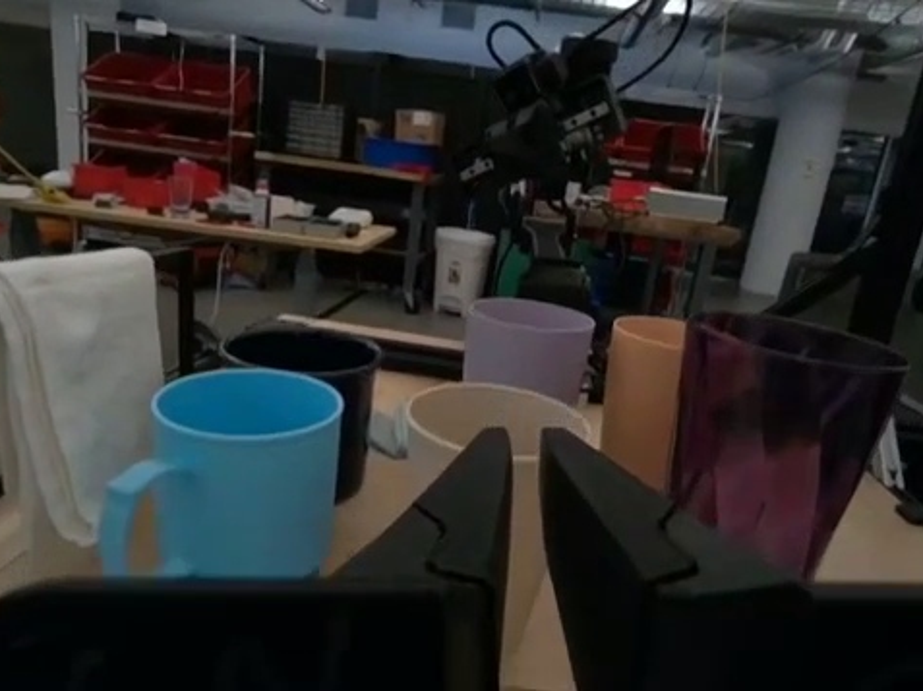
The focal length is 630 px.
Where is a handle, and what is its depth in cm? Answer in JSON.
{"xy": [128, 486], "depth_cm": 24.1}
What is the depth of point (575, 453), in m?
0.092
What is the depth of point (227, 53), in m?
5.235
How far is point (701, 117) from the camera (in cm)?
513.7
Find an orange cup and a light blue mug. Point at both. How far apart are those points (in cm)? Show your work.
Orange cup: pixel (649, 438), depth ≈ 37.0 cm
Light blue mug: pixel (238, 473), depth ≈ 26.7 cm
Gap across the image ≈ 20.3 cm
Depth gap = 37.0 − 26.7 = 10.3 cm
Distance = √(gap across the image² + depth gap²) = √(20.3² + 10.3²) = 22.8 cm
